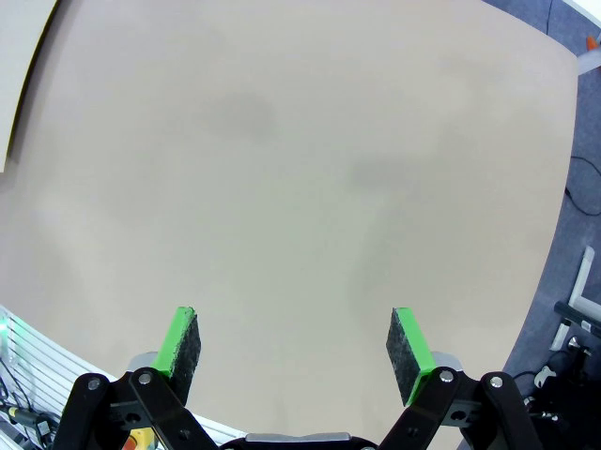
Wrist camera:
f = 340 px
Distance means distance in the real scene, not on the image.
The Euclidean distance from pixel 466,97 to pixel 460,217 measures 5.2 inches.
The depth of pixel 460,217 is 13.0 inches.
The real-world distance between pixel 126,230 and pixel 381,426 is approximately 15.2 inches.
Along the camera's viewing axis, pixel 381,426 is 14.3 inches out.
